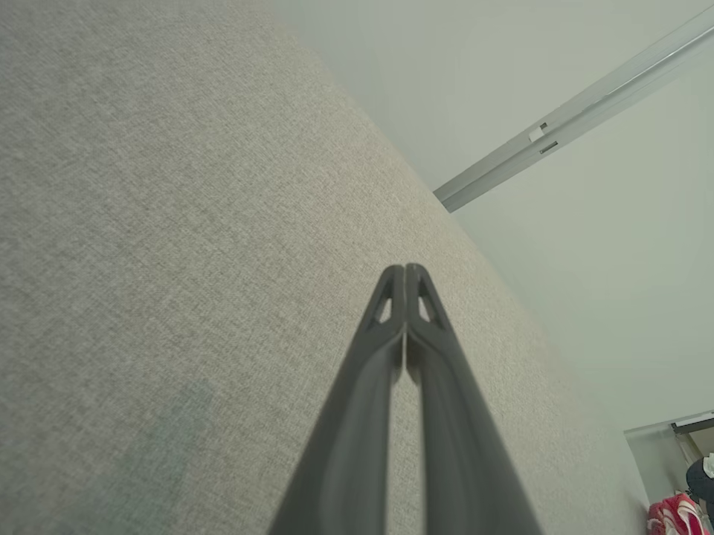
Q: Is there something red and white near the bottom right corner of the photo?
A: Yes, there is.
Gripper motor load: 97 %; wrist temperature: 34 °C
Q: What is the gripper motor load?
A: 97 %.
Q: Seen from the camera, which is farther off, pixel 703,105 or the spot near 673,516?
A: Pixel 703,105
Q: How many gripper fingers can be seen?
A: Two.
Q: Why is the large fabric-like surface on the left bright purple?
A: It isn't purple; the surface is a greyish beige.
